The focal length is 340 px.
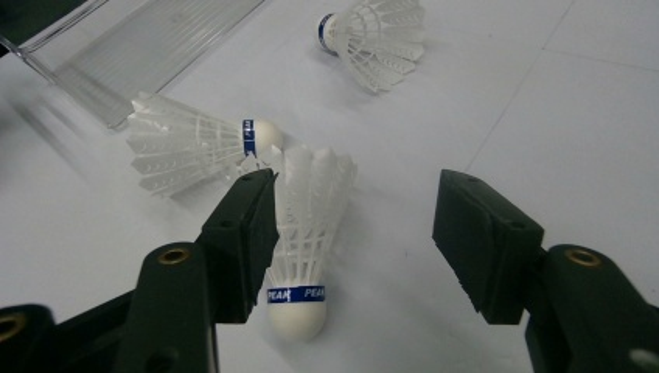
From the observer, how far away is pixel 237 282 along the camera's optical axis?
0.075 metres

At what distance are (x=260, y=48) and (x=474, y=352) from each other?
0.263 metres

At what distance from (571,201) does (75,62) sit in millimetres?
437

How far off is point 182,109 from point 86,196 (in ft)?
0.363

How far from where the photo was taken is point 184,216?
0.206 m

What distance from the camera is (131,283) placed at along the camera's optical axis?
7.44 inches

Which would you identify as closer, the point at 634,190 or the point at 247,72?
the point at 634,190

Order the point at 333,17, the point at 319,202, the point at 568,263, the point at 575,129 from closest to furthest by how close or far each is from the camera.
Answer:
the point at 568,263
the point at 319,202
the point at 575,129
the point at 333,17

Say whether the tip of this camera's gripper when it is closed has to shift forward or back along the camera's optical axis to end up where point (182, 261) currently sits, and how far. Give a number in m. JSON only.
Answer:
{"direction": "back", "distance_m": 0.044}

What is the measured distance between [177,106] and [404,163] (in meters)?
0.133

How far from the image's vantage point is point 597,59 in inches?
7.91

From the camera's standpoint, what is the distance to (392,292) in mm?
156

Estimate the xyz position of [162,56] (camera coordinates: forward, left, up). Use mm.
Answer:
(310, 153, 121)

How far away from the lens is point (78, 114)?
0.293m

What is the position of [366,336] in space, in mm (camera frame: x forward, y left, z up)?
(148, -17, -66)

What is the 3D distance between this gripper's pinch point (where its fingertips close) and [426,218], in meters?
0.072

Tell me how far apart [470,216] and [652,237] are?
0.121 meters

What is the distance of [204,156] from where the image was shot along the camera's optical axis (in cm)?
19.0

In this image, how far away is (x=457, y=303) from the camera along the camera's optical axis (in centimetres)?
14.7

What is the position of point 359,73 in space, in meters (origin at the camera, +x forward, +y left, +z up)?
(0.229, -0.022, 0.077)

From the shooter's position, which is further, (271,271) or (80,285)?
(80,285)

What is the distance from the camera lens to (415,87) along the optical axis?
0.723ft

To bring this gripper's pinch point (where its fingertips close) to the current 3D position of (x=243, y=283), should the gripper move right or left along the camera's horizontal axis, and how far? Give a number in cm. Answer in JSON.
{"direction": "left", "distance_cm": 2.8}

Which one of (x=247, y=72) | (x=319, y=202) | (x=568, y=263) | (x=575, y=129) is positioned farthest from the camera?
(x=247, y=72)

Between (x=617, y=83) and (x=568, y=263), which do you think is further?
(x=617, y=83)

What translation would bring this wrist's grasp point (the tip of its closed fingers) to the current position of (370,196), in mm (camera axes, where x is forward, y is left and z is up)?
(73, -14, 3)

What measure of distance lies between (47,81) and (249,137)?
28.3 centimetres
